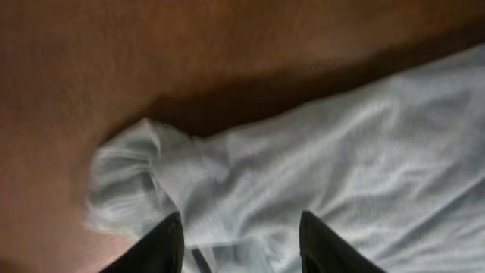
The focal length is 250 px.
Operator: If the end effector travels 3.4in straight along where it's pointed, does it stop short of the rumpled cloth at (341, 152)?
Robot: No.
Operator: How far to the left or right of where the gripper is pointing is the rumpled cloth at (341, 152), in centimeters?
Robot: That's 6.1cm to the right.
